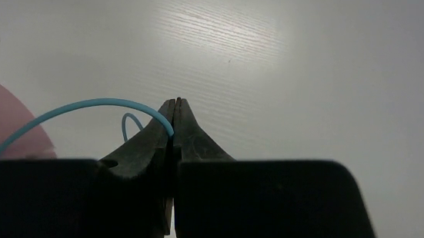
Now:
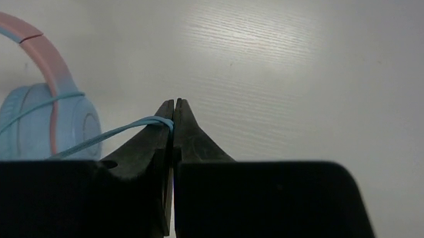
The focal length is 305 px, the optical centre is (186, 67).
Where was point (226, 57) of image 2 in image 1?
[225, 52]
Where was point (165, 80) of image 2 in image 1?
[159, 72]
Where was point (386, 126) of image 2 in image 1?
[374, 133]
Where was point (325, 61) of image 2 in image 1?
[322, 64]
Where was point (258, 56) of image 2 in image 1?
[258, 54]
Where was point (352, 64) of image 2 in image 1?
[347, 69]
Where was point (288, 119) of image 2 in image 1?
[283, 121]
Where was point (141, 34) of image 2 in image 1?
[136, 20]
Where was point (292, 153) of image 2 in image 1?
[285, 156]
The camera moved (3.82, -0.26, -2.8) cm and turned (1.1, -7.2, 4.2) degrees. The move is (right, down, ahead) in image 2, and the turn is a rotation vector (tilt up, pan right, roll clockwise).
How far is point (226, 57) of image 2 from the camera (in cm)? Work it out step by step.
In image 1: (225, 52)
Lens distortion: small
Corrected for the turn = (225, 52) rotated by (-1.1, 7.2, -4.2) degrees = (264, 53)
Parallax in x = 264 - 226 = 38 px
Pixels from centre = 264 - 186 = 78 px
Depth = (focal length · move right - pixels from centre · move ahead) / parallax = (305 · 3.82 - 78 · (-2.8)) / 38 = (1165.1 - (-218.4)) / 38 = 1383.5 / 38 = 36.4 cm
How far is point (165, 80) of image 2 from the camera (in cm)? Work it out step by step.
In image 1: (159, 72)
Lens distortion: small
Corrected for the turn = (159, 72) rotated by (-1.1, 7.2, -4.2) degrees = (198, 78)
Parallax in x = 198 - 165 = 33 px
Pixels from centre = 198 - 186 = 12 px
Depth = (focal length · move right - pixels from centre · move ahead) / parallax = (305 · 3.82 - 12 · (-2.8)) / 33 = (1165.1 - (-33.6)) / 33 = 1198.7 / 33 = 36.3 cm
